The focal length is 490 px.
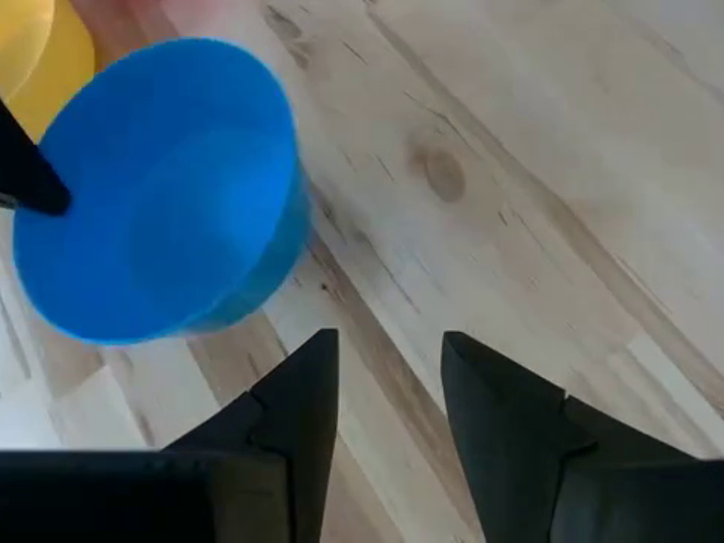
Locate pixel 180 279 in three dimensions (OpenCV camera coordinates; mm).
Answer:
(-76, 4, 201)

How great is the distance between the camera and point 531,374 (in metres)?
0.08

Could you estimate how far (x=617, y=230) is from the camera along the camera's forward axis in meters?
0.21

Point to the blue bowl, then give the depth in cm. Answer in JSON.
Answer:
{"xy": [159, 190], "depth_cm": 21.8}

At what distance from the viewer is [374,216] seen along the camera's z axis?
0.24 metres

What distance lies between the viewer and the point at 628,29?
0.764 ft

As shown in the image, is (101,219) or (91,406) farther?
(91,406)

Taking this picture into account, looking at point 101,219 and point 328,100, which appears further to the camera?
point 328,100

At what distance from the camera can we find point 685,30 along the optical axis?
227 millimetres

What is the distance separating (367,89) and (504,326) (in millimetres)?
141

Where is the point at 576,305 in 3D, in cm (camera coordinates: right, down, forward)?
(9.3, 1.5, 21.2)

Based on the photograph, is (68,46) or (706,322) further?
(68,46)

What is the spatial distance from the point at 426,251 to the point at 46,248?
161 mm

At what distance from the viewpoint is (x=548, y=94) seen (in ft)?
0.77

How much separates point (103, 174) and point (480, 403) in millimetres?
195

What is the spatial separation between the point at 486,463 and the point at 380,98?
212 mm

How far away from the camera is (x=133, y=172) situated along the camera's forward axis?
0.22 m

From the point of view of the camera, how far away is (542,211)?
0.22m
